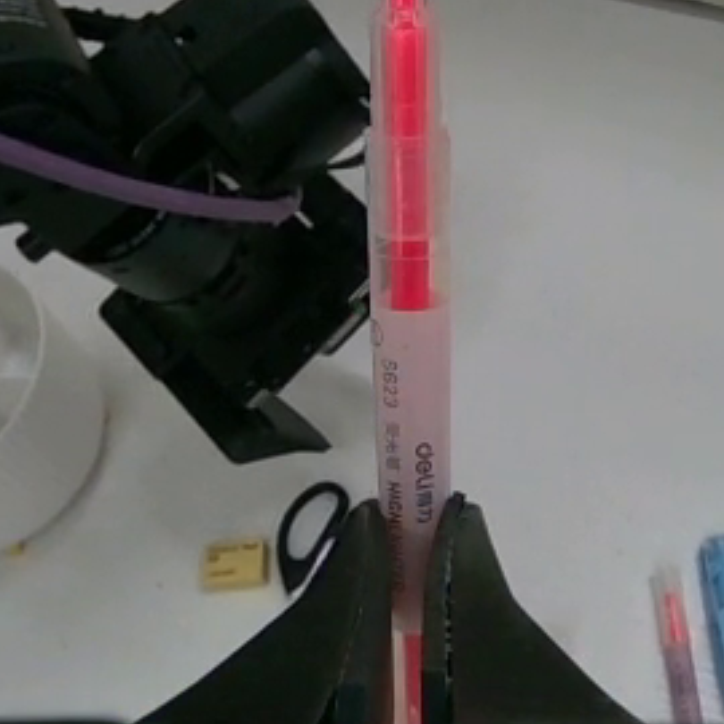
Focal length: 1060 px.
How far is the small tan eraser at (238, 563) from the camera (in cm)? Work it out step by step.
Real size ≈ 3.4 cm
Edge pixels: (203, 567), (267, 561)
Size in the image = sqrt((267 - 203)^2 + (567 - 561)^2) = 64 px
Distance from the camera = focal length * real size / size in the image = 1060 * 3.4 / 64 = 56.3 cm
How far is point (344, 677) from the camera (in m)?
0.087
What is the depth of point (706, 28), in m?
0.696
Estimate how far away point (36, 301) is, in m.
0.534
